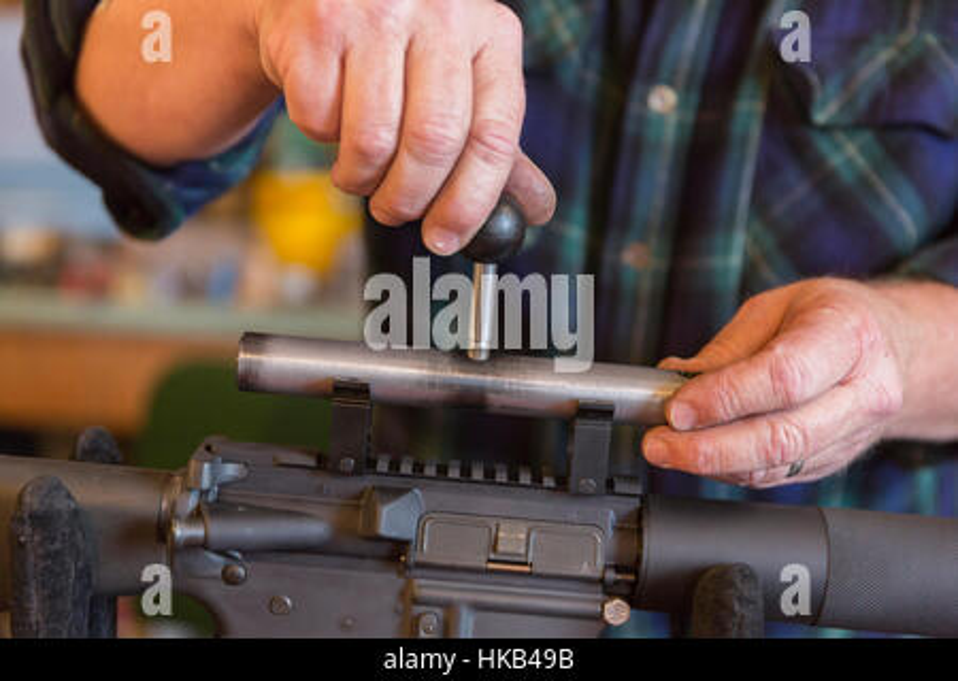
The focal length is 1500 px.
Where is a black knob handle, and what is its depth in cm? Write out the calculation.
Pixel: (499, 235)
Opposite edges: (477, 260), (518, 207)
Size in pixels = sqrt((518 - 477)^2 + (260 - 207)^2) = 67 px
True size: about 2.7 cm
Depth = focal length * true size / size in pixels = 1500 * 2.7 / 67 = 60.4 cm
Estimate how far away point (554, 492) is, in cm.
63.4
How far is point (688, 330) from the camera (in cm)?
83.6
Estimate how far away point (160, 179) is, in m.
0.85
